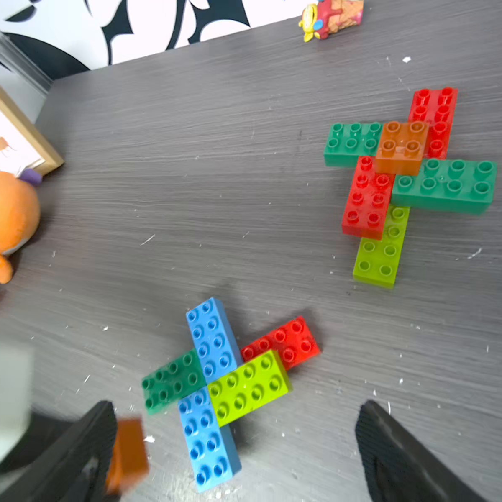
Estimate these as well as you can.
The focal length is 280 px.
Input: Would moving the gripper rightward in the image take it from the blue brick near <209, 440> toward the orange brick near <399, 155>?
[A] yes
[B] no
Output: A
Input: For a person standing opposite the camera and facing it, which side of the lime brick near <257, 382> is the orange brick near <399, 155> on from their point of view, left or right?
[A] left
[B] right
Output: A
